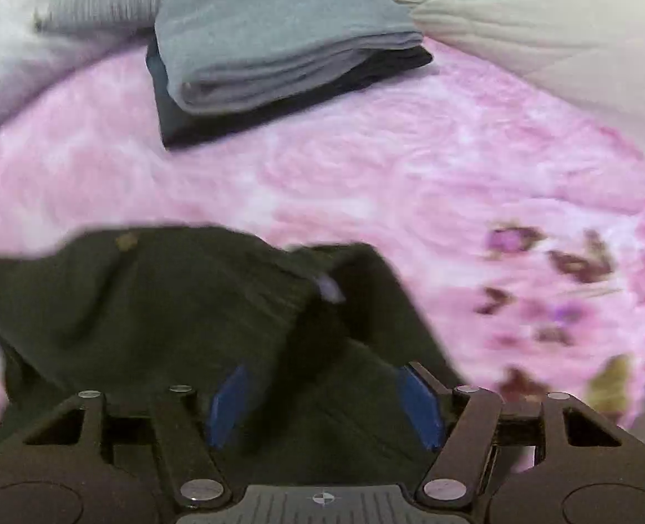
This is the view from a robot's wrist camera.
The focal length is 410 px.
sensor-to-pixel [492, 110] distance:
43.0 cm
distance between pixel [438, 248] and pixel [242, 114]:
25.0 cm
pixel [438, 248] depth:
32.7 cm
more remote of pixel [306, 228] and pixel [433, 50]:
Pixel [433, 50]
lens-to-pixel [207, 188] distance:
38.8 cm
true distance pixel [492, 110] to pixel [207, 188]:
32.8 cm
